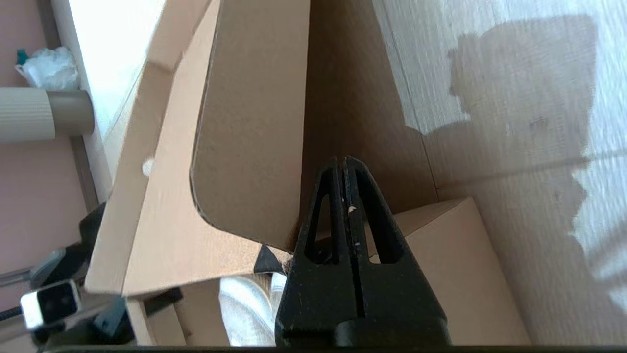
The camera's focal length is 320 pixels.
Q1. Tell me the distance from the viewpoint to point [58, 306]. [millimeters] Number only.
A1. 324

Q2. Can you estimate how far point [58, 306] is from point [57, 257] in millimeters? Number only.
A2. 805

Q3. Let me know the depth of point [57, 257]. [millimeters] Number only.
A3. 932

